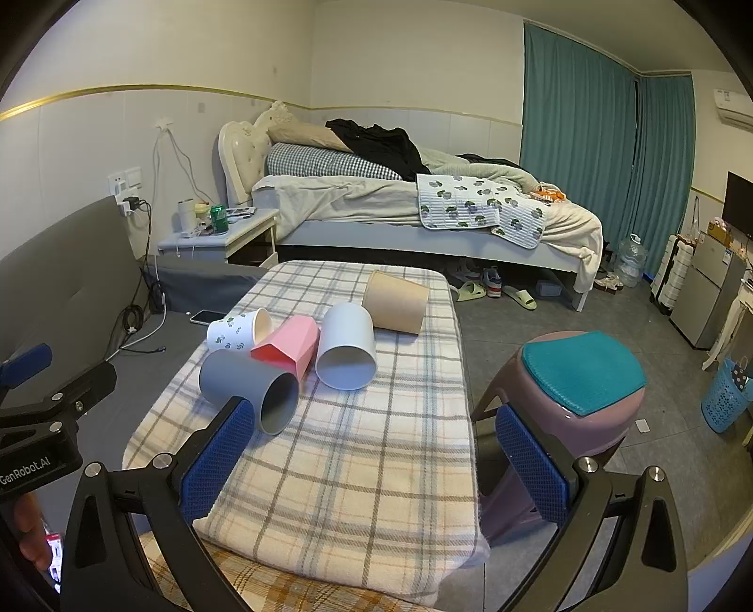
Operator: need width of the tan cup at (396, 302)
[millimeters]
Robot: Somewhere near 87 millimeters.
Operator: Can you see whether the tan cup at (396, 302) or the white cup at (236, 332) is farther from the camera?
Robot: It's the tan cup.
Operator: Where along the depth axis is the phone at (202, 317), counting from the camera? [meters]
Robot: 0.786 meters or so.
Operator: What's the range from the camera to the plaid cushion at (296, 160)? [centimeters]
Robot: About 144.1 centimeters from the camera.
